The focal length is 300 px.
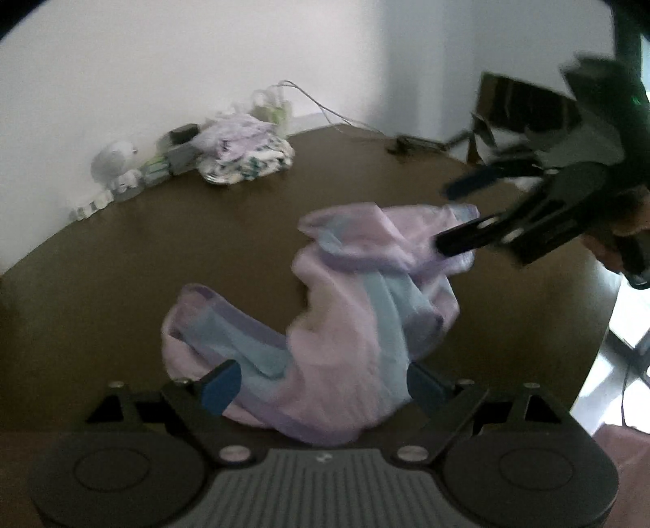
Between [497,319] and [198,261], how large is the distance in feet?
1.04

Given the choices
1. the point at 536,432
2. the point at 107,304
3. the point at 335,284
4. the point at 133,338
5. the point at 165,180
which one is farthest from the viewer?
the point at 165,180

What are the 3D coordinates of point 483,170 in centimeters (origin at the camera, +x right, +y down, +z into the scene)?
(14.1, -11.1, 22.9)

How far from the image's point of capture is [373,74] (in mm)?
720

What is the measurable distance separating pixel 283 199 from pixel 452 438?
0.40 meters

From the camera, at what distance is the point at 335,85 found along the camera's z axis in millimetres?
692

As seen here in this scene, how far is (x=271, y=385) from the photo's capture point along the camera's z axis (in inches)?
7.66

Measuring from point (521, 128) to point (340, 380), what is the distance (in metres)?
0.89

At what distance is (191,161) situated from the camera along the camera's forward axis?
56.1 cm

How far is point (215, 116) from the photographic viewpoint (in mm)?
592

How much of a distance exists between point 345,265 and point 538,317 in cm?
18.6

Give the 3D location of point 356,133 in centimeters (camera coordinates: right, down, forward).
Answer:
(7.2, -37.2, 63.1)

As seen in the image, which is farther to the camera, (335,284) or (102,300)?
(102,300)

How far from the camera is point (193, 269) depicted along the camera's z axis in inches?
12.60

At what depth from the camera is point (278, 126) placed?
60.0 centimetres

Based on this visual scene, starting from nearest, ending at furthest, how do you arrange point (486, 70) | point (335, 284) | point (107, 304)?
point (335, 284)
point (107, 304)
point (486, 70)

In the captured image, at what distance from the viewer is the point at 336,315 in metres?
0.20

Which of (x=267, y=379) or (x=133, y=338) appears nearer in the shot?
(x=267, y=379)

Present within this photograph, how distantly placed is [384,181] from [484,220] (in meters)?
0.29

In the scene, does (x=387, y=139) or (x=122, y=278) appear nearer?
(x=122, y=278)

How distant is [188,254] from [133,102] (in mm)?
463

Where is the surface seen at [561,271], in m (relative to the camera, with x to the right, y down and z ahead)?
(0.265, -0.026, 0.266)

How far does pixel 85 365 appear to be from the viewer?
23.2cm
